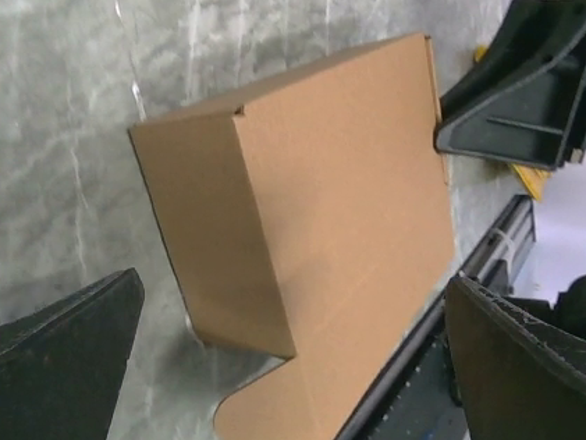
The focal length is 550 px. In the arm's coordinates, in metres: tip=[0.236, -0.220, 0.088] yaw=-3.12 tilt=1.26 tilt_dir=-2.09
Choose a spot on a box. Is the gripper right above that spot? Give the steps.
Box: pixel (299, 192)
Spot straight below the gripper: (108, 278)
Error right in the image ≈ 0.044 m
Error up in the image ≈ 0.032 m
Image right, in the arm's axes = (cos(yaw), sin(yaw)) = (cos(-3.12), sin(-3.12)) = (-1.000, -0.022)
Image up, in the arm's axes = (-sin(yaw), cos(yaw)) = (0.022, -1.000)
Move = error right · image right + error up · image up = 0.044 · (-1.000, -0.022) + 0.032 · (0.022, -1.000) = (-0.043, -0.033) m
Target = tip + move = (0.236, -0.220) + (-0.043, -0.033) = (0.193, -0.253) m
Length of the move = √((-0.043)² + (-0.033)²) = 0.054 m
Lined up (within 0.02 m)? 0.054 ≥ 0.02, so no
